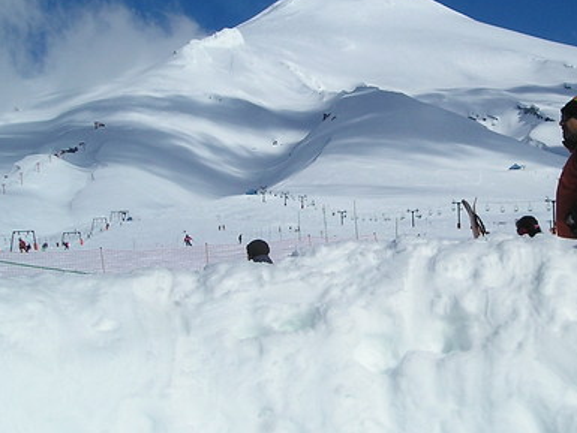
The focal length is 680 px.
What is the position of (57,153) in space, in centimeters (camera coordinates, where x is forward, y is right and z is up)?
(6253, -1918, 536)

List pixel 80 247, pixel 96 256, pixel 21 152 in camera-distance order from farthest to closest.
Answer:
1. pixel 21 152
2. pixel 80 247
3. pixel 96 256

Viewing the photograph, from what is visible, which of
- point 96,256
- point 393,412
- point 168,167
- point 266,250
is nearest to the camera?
point 393,412

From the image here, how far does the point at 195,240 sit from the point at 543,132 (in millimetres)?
50814

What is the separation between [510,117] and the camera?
238 feet

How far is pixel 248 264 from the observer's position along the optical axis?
13.8 feet

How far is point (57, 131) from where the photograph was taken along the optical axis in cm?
7701

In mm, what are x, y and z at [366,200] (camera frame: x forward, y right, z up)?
(31970, 3683, 772)

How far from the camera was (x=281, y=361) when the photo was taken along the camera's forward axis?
3716 mm

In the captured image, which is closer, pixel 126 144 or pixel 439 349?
pixel 439 349

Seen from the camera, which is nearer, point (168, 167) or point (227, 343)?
point (227, 343)

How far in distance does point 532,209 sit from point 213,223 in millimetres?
12267

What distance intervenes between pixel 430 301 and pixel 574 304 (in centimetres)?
79

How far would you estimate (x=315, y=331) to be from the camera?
3798 millimetres

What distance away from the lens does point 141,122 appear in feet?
240

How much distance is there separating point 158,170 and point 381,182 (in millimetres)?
23258

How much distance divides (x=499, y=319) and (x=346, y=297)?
2.84 feet

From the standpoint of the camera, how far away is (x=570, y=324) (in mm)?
3327

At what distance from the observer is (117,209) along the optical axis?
42037 mm

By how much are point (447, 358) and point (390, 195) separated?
30.6 metres

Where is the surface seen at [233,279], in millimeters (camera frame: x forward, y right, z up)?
(4065, -304, -363)

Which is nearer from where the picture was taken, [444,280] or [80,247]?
[444,280]

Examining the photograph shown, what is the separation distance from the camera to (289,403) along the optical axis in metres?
3.64
